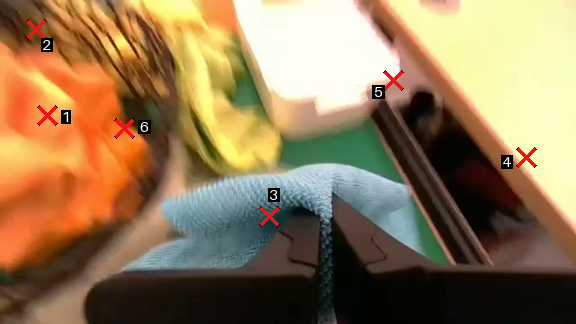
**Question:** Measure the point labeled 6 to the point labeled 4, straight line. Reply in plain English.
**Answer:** Somewhere around 43.2cm.

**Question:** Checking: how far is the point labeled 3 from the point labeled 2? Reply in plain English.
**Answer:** Roughly 35.9cm.

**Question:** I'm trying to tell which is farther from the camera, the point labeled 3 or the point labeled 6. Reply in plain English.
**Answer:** The point labeled 6.

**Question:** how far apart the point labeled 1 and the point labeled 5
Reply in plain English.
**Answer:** Around 29.9cm.

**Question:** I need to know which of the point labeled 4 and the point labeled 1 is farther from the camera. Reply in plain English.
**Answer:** My answer is the point labeled 4.

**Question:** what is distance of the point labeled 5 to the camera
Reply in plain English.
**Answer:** Maybe 29.8cm.

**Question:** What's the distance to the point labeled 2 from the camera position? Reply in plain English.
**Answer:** It's about 29.9cm away.

